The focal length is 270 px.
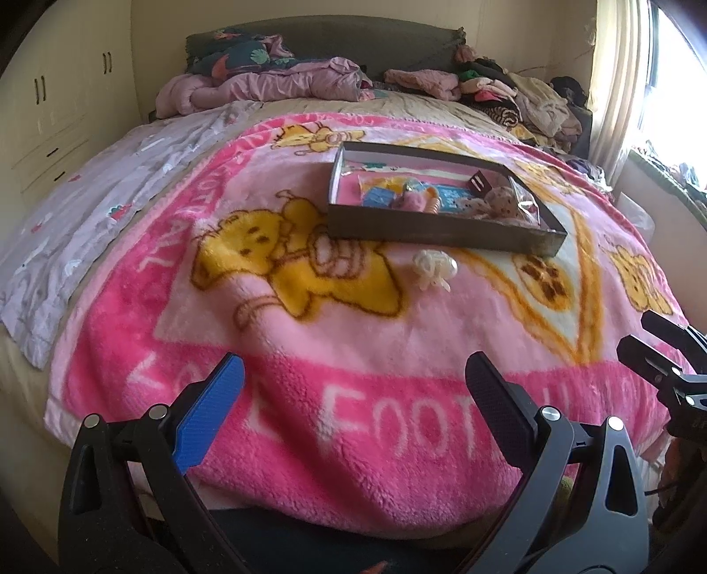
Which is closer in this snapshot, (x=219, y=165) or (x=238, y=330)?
(x=238, y=330)

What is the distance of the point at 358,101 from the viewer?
1.053 meters

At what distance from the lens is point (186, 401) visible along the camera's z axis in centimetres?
6.9

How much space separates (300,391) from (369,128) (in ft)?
2.133

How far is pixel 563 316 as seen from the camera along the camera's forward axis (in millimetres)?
228

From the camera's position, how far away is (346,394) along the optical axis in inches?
6.62

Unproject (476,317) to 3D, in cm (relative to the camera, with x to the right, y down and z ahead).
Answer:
(10.9, 3.1, 22.2)

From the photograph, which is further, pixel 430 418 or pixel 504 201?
pixel 504 201

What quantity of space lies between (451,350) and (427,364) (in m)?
0.024

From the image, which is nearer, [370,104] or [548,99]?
[370,104]

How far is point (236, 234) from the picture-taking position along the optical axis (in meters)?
0.284

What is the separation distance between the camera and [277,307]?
0.653 ft

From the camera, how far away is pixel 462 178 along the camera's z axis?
425 millimetres

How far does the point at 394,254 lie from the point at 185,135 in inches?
31.93

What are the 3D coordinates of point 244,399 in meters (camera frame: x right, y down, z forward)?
(-0.073, 0.080, 0.162)

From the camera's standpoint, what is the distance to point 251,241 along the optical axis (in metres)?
0.266

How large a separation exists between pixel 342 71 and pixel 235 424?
54.79 inches

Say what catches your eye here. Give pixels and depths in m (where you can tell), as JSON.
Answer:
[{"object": "curtained window", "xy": [619, 88]}, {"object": "pink bear blanket", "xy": [354, 336], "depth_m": 0.205}, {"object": "white pearl hair clip", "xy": [434, 268], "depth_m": 0.222}, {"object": "shallow dark box", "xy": [442, 232], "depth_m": 0.273}]
